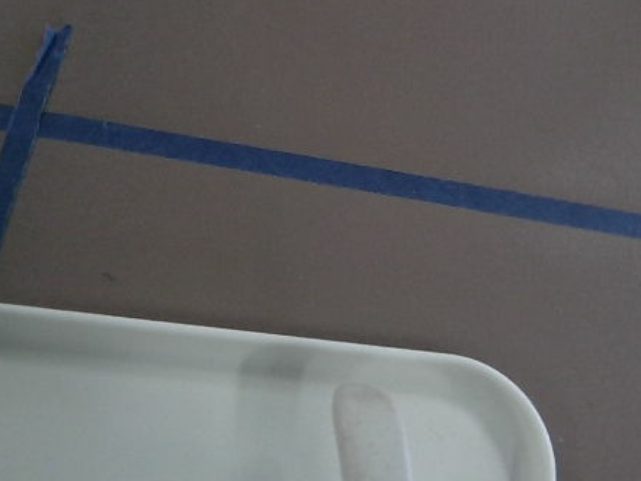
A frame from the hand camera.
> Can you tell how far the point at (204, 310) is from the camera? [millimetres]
Around 219 millimetres
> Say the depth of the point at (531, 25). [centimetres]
Around 27.3 centimetres
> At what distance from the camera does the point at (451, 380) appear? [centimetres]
Around 21.0 centimetres
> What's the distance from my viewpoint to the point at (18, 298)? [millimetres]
Around 215 millimetres
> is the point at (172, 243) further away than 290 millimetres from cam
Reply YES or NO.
NO
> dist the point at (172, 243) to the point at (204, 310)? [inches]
Around 1.0 inches
